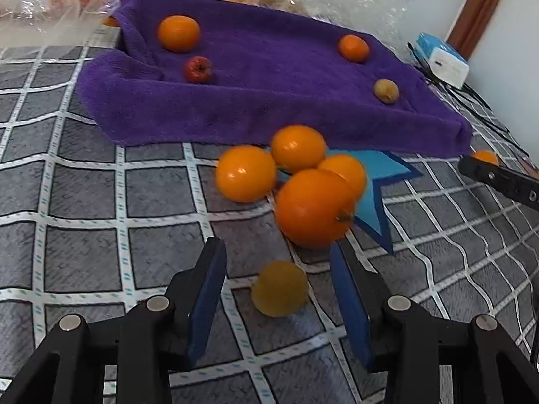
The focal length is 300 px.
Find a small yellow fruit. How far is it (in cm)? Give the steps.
Location: (280, 289)
Opposite edges: (250, 289), (309, 289)
Apparent span = 309 - 250 = 59 px
True span ≈ 2.5 cm
Depth = focal length * true span / apparent span = 300 * 2.5 / 59 = 12.7 cm
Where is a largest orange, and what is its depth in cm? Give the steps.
Location: (315, 209)
Opposite edges: (301, 247), (325, 169)
Apparent span = sqrt((325 - 301)^2 + (247 - 169)^2) = 82 px
True span ≈ 4.0 cm
Depth = focal length * true span / apparent span = 300 * 4.0 / 82 = 14.6 cm
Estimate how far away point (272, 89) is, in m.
0.253
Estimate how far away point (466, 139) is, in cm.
30.3
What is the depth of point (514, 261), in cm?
20.3
